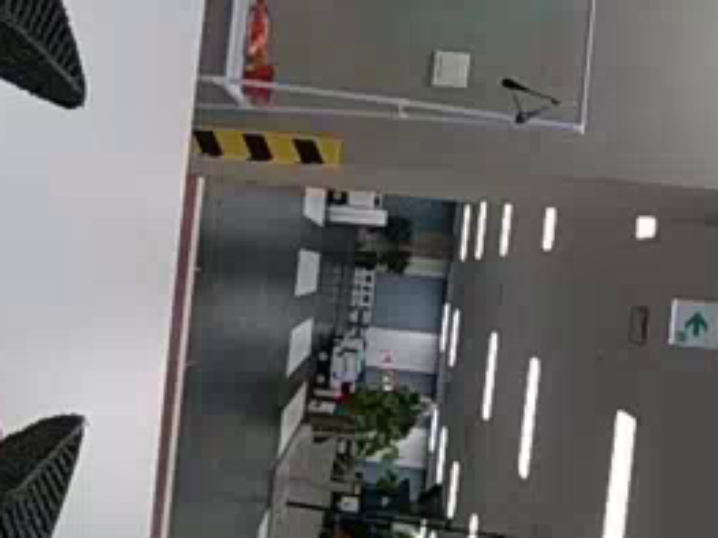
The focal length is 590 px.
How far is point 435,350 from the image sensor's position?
13.826m

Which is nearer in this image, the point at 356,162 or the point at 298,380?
the point at 356,162

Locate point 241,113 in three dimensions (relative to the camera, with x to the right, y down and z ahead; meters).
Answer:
(-0.426, -0.563, 2.106)

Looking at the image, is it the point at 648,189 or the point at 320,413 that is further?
the point at 320,413

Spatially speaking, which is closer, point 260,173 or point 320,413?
point 260,173

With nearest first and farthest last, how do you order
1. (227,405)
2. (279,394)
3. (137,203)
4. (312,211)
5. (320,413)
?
(137,203) → (227,405) → (279,394) → (312,211) → (320,413)

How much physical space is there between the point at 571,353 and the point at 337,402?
15.398 feet

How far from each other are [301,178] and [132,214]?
2.140m

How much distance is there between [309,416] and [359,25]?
279.92 inches

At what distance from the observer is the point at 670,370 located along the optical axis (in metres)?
3.519

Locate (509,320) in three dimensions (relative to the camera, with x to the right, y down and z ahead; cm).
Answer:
(195.5, 68.0, 791.3)

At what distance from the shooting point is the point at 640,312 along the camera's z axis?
12.856ft

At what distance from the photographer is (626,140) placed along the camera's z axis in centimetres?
205.5

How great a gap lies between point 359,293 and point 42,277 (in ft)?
44.477

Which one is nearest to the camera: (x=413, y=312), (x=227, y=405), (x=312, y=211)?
(x=227, y=405)

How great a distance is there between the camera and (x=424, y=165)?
2106 mm

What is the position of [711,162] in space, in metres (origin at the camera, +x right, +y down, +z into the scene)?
(1.176, -0.358, 2.038)

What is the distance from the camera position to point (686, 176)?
204.2cm

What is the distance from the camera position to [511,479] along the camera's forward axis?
6897mm

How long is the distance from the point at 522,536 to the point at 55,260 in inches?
266.63

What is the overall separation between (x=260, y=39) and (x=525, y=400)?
5.723 meters

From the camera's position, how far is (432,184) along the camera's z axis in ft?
8.143

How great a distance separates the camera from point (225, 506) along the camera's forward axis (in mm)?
4500
